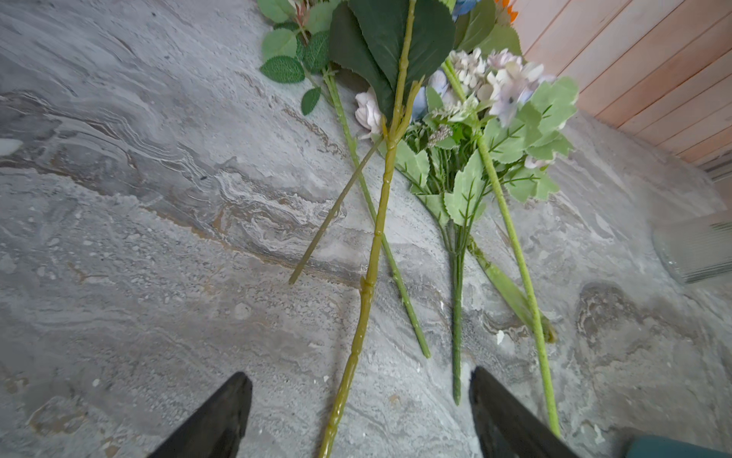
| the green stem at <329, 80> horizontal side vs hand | left |
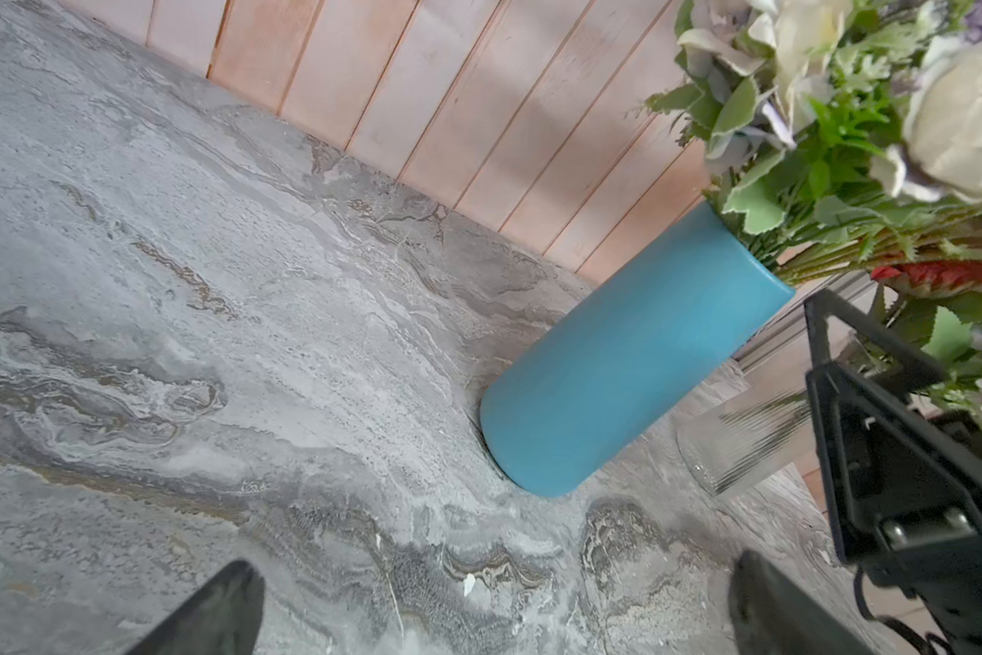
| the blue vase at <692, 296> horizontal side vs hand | right |
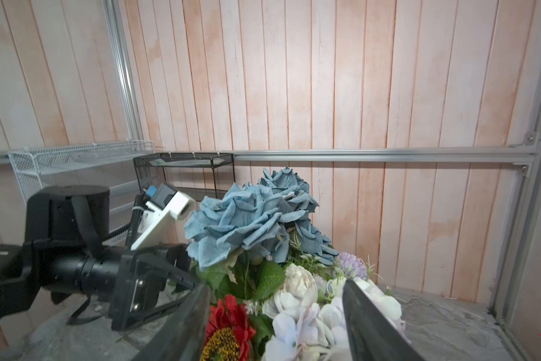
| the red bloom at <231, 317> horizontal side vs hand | left |
